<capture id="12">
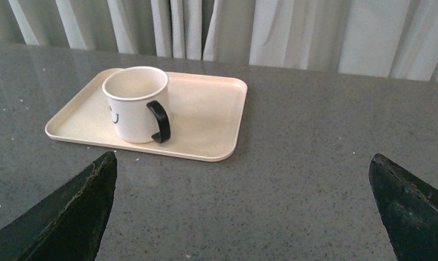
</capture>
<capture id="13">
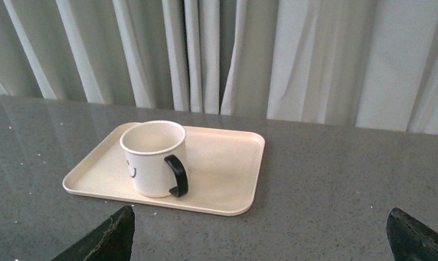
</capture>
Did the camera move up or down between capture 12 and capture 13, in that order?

up

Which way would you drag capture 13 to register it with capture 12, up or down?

up

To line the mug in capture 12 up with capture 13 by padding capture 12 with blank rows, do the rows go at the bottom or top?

top

